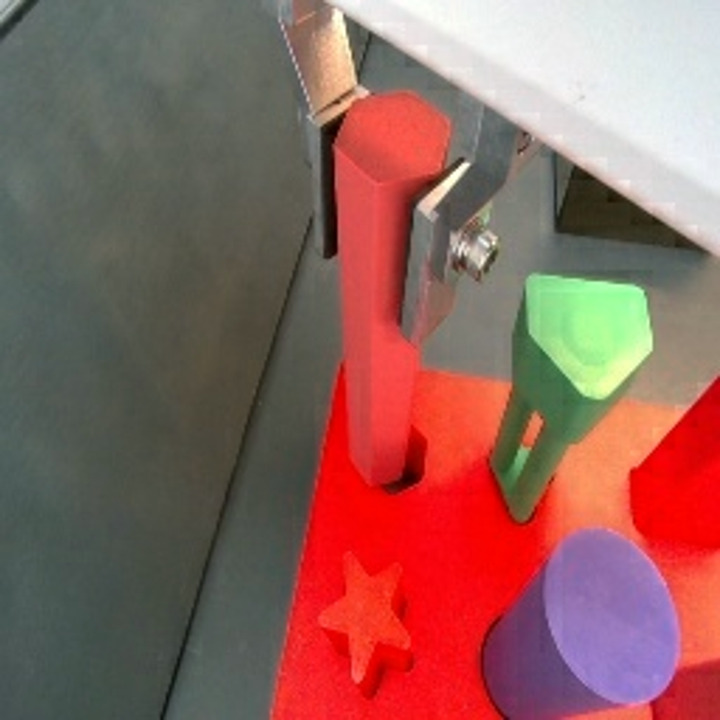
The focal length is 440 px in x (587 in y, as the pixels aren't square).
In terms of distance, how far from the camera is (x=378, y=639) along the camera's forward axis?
160mm

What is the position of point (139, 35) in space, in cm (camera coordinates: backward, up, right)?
(-30.6, 17.3, -14.9)

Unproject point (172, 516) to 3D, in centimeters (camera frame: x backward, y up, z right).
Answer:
(-26.4, -6.9, -10.8)

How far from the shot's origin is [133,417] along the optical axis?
0.26 m

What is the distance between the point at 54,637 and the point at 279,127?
0.32 m

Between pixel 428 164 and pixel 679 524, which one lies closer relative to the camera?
pixel 428 164

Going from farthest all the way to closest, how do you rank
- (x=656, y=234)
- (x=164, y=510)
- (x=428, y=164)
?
(x=656, y=234) → (x=164, y=510) → (x=428, y=164)

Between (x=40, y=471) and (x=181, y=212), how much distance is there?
151 mm

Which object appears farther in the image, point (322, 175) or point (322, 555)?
point (322, 555)

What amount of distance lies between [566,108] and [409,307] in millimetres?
75

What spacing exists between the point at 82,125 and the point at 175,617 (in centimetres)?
23.1

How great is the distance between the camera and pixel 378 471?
0.749 ft

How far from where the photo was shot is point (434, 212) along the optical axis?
0.367 ft

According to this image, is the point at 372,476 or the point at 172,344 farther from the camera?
the point at 172,344

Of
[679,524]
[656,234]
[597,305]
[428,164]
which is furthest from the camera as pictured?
[656,234]

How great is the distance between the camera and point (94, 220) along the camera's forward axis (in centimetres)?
26.3

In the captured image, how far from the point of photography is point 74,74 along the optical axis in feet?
0.89

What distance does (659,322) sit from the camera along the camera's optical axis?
324 mm

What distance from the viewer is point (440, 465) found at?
24.0cm

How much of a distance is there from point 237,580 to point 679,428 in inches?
9.51

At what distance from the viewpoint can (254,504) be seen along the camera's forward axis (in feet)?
0.96

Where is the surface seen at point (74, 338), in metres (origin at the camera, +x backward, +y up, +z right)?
(-0.244, 0.010, -0.155)

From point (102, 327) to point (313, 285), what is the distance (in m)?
0.16
